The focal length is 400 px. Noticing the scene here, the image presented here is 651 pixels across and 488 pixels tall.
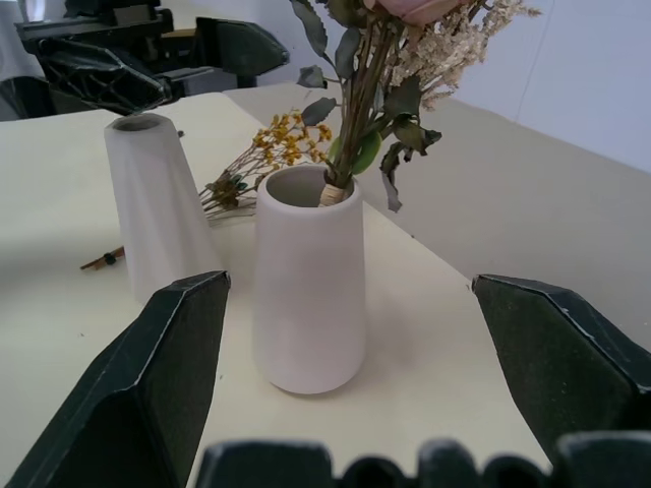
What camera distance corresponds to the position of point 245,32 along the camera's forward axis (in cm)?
20.4

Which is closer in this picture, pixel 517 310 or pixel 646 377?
pixel 646 377

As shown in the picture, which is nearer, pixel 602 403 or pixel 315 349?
pixel 602 403

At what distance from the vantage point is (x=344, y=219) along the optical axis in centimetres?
20.6

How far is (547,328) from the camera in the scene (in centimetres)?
7.3

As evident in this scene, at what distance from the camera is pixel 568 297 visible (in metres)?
0.07

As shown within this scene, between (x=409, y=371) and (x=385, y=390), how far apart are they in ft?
0.08

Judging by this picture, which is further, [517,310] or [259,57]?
[259,57]

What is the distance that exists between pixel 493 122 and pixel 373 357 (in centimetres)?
61.1

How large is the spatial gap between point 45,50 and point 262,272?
0.15m

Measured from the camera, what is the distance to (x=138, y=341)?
6.4cm

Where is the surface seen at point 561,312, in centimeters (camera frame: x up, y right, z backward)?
(-1.3, 4.3, -7.0)

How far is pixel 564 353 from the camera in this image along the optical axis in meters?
0.07

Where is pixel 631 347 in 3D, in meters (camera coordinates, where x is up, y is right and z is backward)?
(-0.017, 0.049, -0.063)

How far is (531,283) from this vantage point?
84 mm

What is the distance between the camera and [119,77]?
19.1cm

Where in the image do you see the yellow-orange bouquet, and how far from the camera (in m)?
[265, 146], 0.459 m

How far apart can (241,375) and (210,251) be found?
10.0cm
